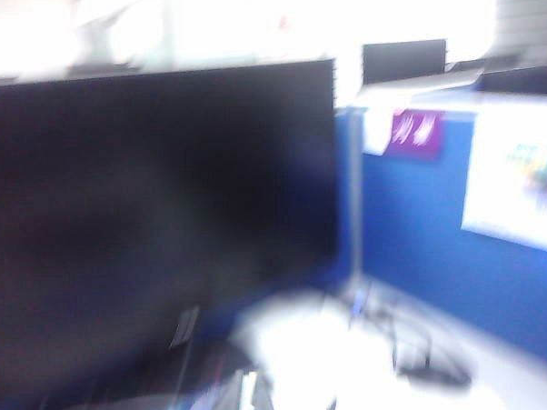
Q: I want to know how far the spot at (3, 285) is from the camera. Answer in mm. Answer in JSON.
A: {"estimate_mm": 436}
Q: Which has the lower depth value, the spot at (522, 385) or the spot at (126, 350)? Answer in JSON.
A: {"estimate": "spot at (126, 350)"}
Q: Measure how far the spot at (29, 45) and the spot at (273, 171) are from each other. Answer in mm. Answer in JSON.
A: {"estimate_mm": 2144}
